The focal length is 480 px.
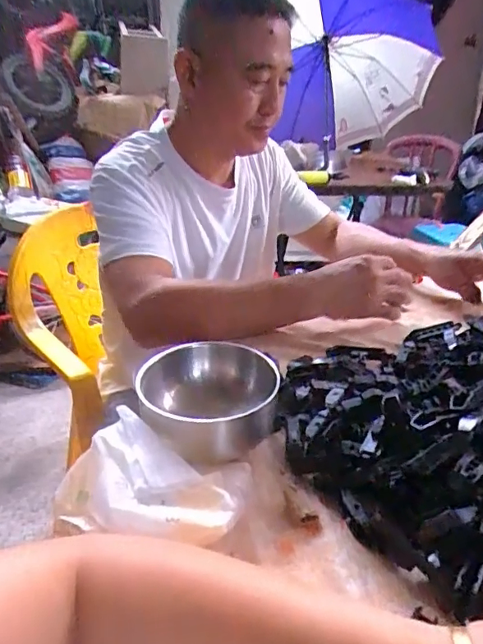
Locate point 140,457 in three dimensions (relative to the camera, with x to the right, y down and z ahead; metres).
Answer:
(-0.080, 0.107, 0.383)

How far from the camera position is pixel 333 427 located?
0.439 metres

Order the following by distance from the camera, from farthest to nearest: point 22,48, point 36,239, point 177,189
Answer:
point 22,48, point 36,239, point 177,189

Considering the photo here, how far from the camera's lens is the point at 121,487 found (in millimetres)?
359

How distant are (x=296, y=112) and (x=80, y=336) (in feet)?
6.280

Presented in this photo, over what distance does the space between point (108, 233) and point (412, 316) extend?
18.04 inches

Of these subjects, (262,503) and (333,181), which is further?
(333,181)

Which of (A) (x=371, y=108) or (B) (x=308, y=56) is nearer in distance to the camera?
(B) (x=308, y=56)

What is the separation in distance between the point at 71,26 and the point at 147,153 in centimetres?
89.2

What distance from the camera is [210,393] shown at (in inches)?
17.99

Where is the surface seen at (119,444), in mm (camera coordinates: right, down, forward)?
(-98, 99, 390)

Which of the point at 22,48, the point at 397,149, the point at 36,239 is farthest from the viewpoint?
the point at 397,149

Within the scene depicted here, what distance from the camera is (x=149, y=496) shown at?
0.364m

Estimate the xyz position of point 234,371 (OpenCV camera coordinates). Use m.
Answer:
(-0.007, 0.048, 0.466)

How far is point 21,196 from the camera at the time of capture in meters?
1.678

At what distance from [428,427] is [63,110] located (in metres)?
1.691

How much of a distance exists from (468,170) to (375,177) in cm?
89.1

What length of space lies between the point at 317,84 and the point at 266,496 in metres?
2.417

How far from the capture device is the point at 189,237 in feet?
2.622

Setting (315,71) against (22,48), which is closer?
(22,48)

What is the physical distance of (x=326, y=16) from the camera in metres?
2.078

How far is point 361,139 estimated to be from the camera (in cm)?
227.8

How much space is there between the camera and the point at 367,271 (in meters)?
0.630
